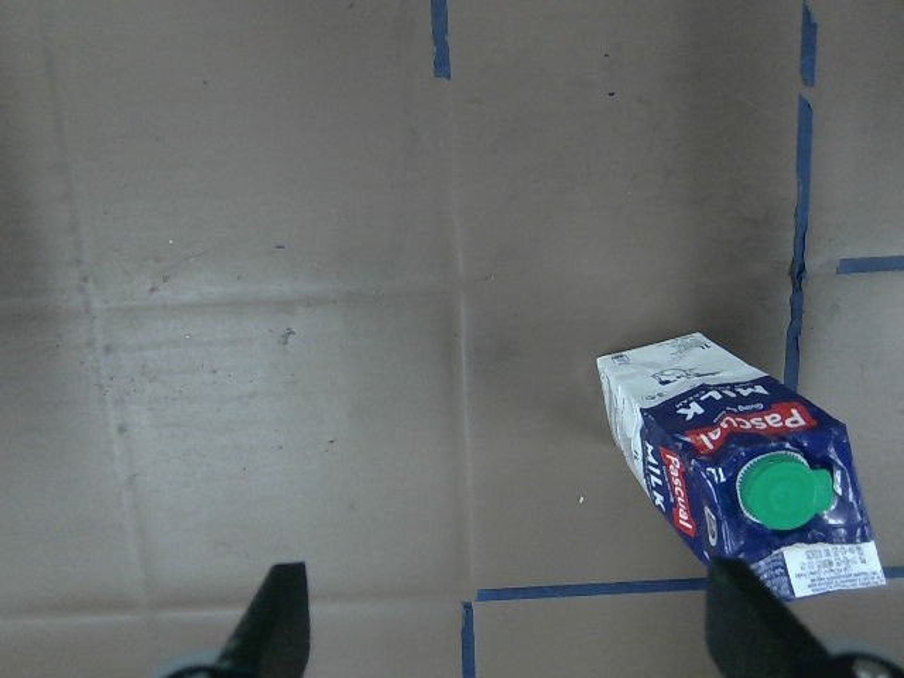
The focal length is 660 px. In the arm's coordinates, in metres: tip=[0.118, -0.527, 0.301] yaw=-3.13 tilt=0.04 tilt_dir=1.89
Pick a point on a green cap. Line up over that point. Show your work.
Green cap: pixel (783, 493)
Spot straight below the gripper: (468, 358)
Error right in the picture ≈ 0.128 m
Error up in the picture ≈ -0.027 m
Picture right, in the arm's axes = (cos(yaw), sin(yaw)) = (cos(-3.13), sin(-3.13)) = (-1.000, -0.012)
Picture up, in the arm's axes = (-sin(yaw), cos(yaw)) = (0.012, -1.000)
Move = error right × picture right + error up × picture up = 0.128 × (-1.000, -0.012) + (-0.027) × (0.012, -1.000) = (-0.128, 0.025) m
Goal = tip + move = (0.118, -0.527) + (-0.128, 0.025) = (-0.010, -0.502) m
Distance to move = √((-0.128)² + 0.025²) = 0.130 m
Lined up to begin with (within 0.02 m)? 0.130 ≥ 0.02, so no
